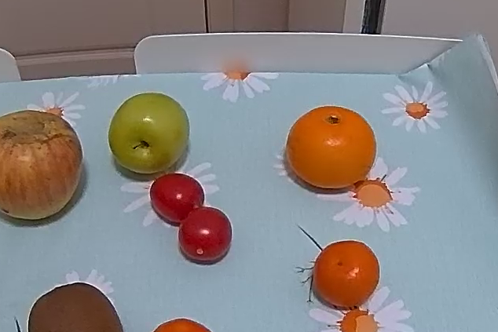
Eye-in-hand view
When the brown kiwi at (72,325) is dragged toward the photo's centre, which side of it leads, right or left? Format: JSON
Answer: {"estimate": "right"}
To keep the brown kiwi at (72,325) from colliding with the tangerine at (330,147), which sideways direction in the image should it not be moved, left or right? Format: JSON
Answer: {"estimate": "right"}
